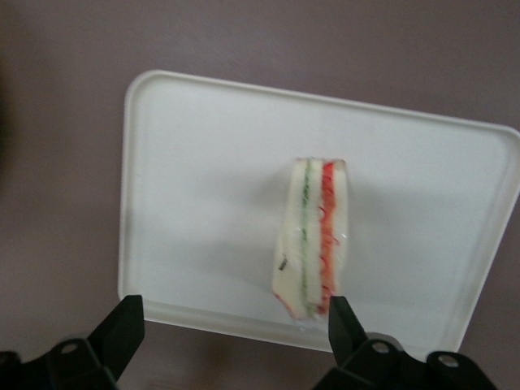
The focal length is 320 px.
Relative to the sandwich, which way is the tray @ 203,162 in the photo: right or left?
left
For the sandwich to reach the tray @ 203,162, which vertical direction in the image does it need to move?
up
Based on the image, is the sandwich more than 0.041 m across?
Yes.
